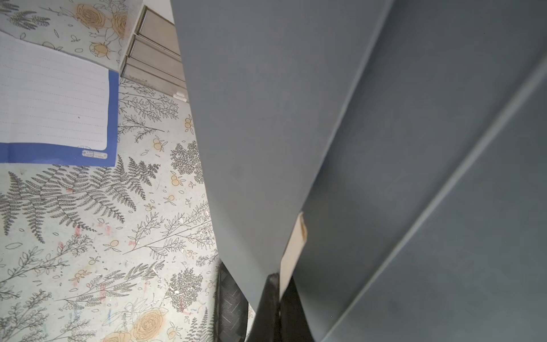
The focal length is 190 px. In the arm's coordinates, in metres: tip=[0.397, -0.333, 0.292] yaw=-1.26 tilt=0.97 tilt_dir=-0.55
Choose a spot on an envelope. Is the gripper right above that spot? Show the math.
Envelope: pixel (293, 251)
Where the gripper would land: (135, 222)
Gap right in the image ≈ -0.014 m, after correcting for the viewing angle (in raw pixels, the point is right of the landing spot)
Gap up in the image ≈ 0.020 m, after correcting for the viewing angle (in raw pixels, the point is below the landing spot)
Image right, in the arm's axes = (cos(yaw), sin(yaw)) = (cos(-1.26), sin(-1.26)) = (0.306, -0.952)
Image up, in the arm's axes = (-sin(yaw), cos(yaw)) = (0.952, 0.306)
Move = gap right × image right + gap up × image up = -0.014 × (0.306, -0.952) + 0.020 × (0.952, 0.306) = (0.015, 0.019) m
Target = tip + move = (0.397, -0.333) + (0.015, 0.019) = (0.412, -0.314) m
Distance to move = √(0.015² + 0.019²) = 0.024 m
Lined up (within 0.02 m)? 0.024 ≥ 0.02, so no
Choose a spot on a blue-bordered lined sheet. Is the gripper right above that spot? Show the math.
Blue-bordered lined sheet: pixel (56, 101)
Where the gripper would land: (135, 222)
Gap right in the image ≈ -0.086 m
Gap up in the image ≈ 0.143 m
Image right, in the arm's axes = (cos(yaw), sin(yaw)) = (cos(-1.26), sin(-1.26)) = (0.306, -0.952)
Image up, in the arm's axes = (-sin(yaw), cos(yaw)) = (0.952, 0.306)
Move = gap right × image right + gap up × image up = -0.086 × (0.306, -0.952) + 0.143 × (0.952, 0.306) = (0.110, 0.126) m
Target = tip + move = (0.397, -0.333) + (0.110, 0.126) = (0.507, -0.207) m
Distance to move = √(0.110² + 0.126²) = 0.167 m
Lined up (within 0.02 m)? 0.167 ≥ 0.02, so no
